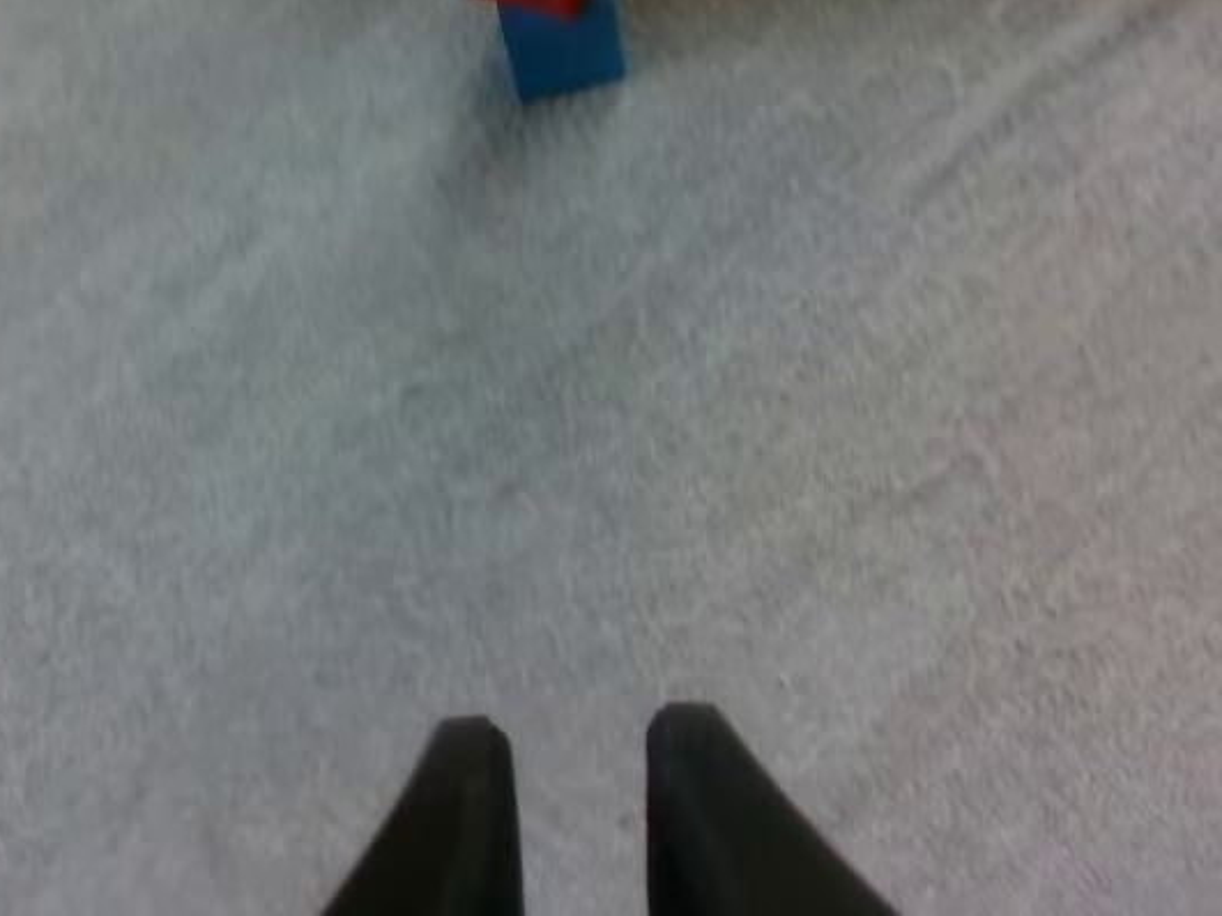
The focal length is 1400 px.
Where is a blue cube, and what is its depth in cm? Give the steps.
Position in the image: (555, 54)
Endpoints: (506, 49), (615, 22)
Span in the image = sqrt((615 - 506)^2 + (49 - 22)^2) = 112 px
True span ≈ 3.9 cm
Distance = focal length * true span / span in the image = 1400 * 3.9 / 112 = 48.8 cm
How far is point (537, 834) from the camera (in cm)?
39.4
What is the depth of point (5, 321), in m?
0.510
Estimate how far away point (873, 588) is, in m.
0.405
